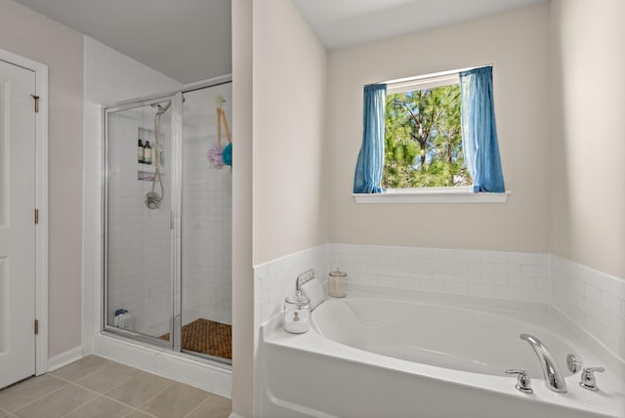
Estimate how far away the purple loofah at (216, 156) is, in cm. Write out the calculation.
Edge pixels: (216, 144), (216, 168)
Actual span ≈ 18.9 cm
Span in pixels = 168 − 144 = 24 px
Focal length ≈ 300 px
Distance = focal length × actual span ÷ span in pixels = 300 × 18.9 ÷ 24 = 236.2 cm
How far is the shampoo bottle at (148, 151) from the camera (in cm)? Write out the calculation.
Edge pixels: (148, 140), (148, 164)
Actual span ≈ 19.0 cm
Span in pixels = 164 − 140 = 24 px
Distance = focal length × actual span ÷ span in pixels = 300 × 19.0 ÷ 24 = 237.5 cm
